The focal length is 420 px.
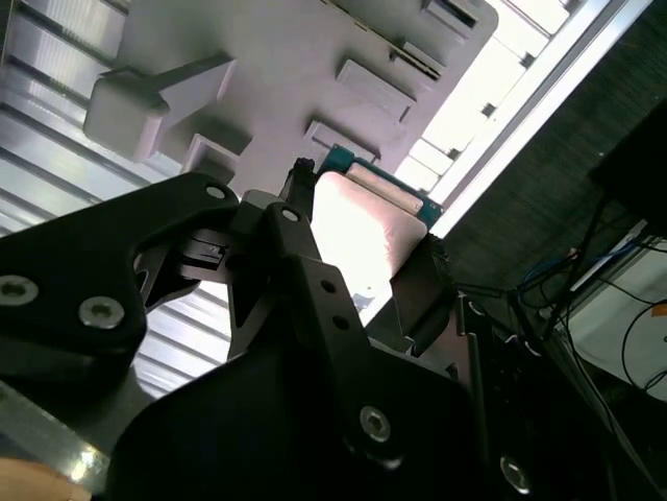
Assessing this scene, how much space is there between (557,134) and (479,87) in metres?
0.979

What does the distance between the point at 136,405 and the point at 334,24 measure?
276mm

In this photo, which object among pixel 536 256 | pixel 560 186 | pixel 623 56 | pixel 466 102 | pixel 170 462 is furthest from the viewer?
pixel 536 256

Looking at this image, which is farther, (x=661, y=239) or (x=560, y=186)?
(x=560, y=186)

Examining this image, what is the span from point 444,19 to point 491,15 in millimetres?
39

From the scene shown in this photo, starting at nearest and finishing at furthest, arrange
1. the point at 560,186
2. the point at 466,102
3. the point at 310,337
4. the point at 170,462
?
1. the point at 170,462
2. the point at 310,337
3. the point at 466,102
4. the point at 560,186

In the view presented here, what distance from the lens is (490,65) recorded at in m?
0.288

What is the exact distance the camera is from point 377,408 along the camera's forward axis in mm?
64

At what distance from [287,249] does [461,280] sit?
53.11 inches

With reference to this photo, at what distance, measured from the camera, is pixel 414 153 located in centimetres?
32.3

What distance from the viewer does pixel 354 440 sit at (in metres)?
0.058

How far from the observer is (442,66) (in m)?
0.282

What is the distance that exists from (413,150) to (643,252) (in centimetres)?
111.2

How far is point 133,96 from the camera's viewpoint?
17.2 cm

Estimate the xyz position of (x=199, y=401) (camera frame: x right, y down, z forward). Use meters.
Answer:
(-0.020, 0.023, 0.061)

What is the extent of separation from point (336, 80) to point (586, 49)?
172 millimetres

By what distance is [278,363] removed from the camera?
74 mm

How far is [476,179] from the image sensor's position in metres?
0.330

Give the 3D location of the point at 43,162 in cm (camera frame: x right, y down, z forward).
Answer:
(-24.3, -7.3, 34.4)

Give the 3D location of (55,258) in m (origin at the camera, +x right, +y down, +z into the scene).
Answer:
(-0.046, 0.002, 0.068)

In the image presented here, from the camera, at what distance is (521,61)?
0.286 meters

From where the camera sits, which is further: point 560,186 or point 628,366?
point 628,366

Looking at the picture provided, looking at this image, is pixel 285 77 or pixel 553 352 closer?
pixel 285 77
